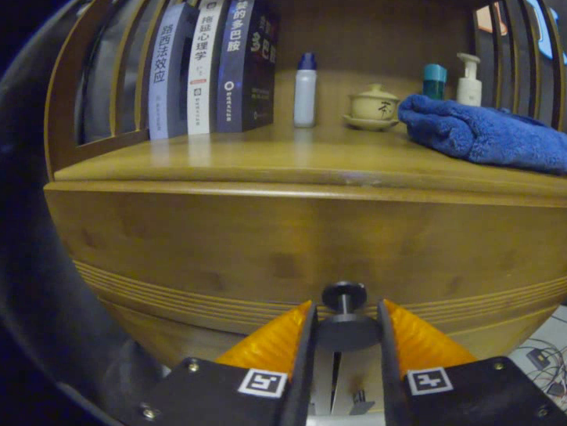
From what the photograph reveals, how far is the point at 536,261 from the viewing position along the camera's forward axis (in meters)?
0.12

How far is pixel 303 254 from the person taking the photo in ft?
0.45

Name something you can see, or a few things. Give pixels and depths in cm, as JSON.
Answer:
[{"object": "teal bottle", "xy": [434, 82], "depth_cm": 30.4}, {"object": "pump bottle", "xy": [468, 79], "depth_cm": 28.8}, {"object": "saucer", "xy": [371, 124], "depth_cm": 33.0}, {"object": "folded blue towel", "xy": [493, 135], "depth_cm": 13.6}, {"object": "blue cap", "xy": [308, 62], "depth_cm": 32.3}, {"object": "dark round knob", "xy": [345, 297], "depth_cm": 13.8}]

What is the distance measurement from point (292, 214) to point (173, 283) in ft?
0.35

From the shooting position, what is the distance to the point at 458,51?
1.060 feet

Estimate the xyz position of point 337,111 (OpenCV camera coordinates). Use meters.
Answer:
(0.090, -0.215, 0.432)

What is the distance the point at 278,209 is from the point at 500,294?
0.18 metres

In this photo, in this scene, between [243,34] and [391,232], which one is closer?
[391,232]

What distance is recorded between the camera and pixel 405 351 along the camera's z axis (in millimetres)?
79

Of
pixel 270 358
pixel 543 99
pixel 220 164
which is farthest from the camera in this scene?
pixel 543 99

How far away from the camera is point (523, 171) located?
14.5cm

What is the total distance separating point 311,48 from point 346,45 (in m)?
0.07

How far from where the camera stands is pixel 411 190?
121 mm

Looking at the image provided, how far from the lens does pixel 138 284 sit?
174mm

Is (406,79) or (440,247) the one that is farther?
(406,79)

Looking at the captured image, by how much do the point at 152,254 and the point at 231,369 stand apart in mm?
113

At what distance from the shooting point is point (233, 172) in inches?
5.32

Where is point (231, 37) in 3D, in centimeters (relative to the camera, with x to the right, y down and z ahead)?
(-8.9, -25.9, 25.6)
